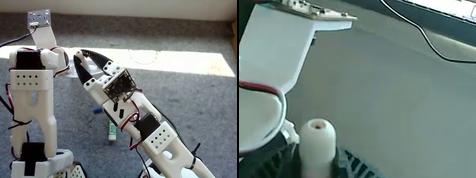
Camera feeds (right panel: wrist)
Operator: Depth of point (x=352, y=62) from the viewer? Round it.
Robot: 56 cm
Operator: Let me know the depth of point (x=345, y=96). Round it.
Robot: 58 cm
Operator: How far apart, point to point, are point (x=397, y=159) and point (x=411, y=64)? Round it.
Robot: 14 cm
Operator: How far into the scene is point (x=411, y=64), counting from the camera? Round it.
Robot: 50 cm
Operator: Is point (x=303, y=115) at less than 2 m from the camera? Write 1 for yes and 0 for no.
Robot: 1
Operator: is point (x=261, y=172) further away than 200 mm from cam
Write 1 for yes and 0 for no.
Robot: 0
